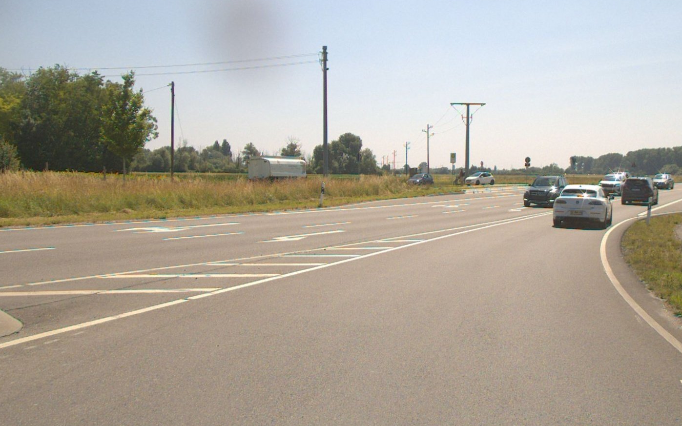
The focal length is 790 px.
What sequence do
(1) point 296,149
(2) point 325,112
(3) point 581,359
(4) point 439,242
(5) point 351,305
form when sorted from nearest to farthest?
(3) point 581,359
(5) point 351,305
(4) point 439,242
(2) point 325,112
(1) point 296,149

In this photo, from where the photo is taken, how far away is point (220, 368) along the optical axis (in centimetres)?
652

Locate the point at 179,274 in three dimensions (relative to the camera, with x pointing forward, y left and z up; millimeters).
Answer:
(11868, 2378, -873)

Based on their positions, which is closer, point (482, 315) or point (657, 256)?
point (482, 315)

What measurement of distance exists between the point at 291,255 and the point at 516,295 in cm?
549

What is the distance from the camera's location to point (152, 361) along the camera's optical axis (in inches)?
259

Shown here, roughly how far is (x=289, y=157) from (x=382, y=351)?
61244 mm

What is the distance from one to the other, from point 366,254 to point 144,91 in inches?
834

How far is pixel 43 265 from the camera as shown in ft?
41.1

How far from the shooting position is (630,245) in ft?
66.0

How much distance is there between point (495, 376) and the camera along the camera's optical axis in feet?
21.0

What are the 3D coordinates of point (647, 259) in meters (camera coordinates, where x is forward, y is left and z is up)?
(16.55, -6.55, -0.96)

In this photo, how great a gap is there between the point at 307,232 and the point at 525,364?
14.1 meters

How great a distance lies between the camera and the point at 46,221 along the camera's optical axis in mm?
21560

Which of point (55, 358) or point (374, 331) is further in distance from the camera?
point (374, 331)

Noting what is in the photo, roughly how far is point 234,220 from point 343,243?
7.55m

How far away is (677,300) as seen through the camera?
1054 cm

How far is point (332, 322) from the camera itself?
27.6 feet

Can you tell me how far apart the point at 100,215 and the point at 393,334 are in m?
18.3

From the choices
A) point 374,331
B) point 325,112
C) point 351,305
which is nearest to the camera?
point 374,331

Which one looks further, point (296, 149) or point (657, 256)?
point (296, 149)

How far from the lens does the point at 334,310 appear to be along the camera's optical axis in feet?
30.4

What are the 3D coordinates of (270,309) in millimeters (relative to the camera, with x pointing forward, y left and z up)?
(9126, 800, -1050)
